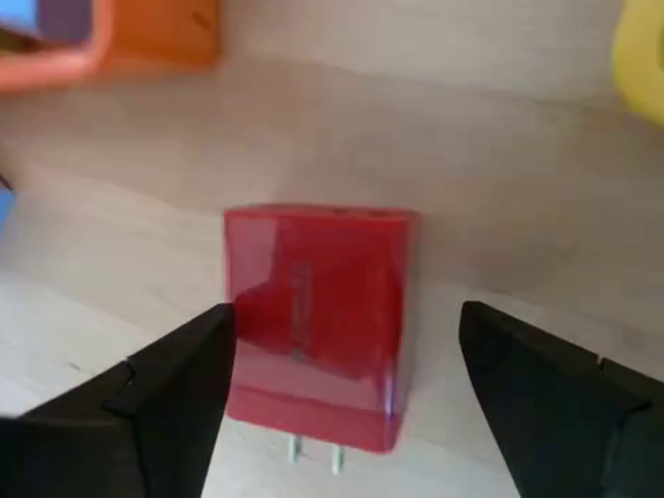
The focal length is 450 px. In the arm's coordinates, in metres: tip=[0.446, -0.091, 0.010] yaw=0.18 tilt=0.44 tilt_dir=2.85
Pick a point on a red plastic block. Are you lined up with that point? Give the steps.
Red plastic block: pixel (317, 256)
Spot straight below the gripper: (354, 322)
Offset right in the picture ≈ -0.006 m
Offset up in the picture ≈ 0.017 m
Picture right, in the arm's axes = (cos(yaw), sin(yaw)) = (cos(0.18), sin(0.18)) = (0.984, 0.179)
Picture up, in the arm's axes = (-sin(yaw), cos(yaw)) = (-0.179, 0.984)
Move = offset right * picture right + offset up * picture up = -0.006 * (0.984, 0.179) + 0.017 * (-0.179, 0.984) = (-0.009, 0.016) m
Target = tip + move = (0.446, -0.091) + (-0.009, 0.016) = (0.437, -0.075) m
Length of the move = sqrt((-0.009)^2 + 0.016^2) = 0.018 m
Lined up (within 0.02 m)? 0.018 < 0.02, so yes
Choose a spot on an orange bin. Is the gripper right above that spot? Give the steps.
Orange bin: pixel (154, 35)
Spot straight below the gripper: (354, 322)
Offset right in the picture ≈ -0.037 m
Offset up in the picture ≈ 0.064 m
Picture right, in the arm's axes = (cos(yaw), sin(yaw)) = (cos(0.18), sin(0.18)) = (0.984, 0.179)
Picture up, in the arm's axes = (-sin(yaw), cos(yaw)) = (-0.179, 0.984)
Move = offset right * picture right + offset up * picture up = -0.037 * (0.984, 0.179) + 0.064 * (-0.179, 0.984) = (-0.048, 0.056) m
Target = tip + move = (0.446, -0.091) + (-0.048, 0.056) = (0.398, -0.035) m
Length of the move = sqrt((-0.048)^2 + 0.056^2) = 0.074 m
Lined up (within 0.02 m)? 0.074 >= 0.02, so no
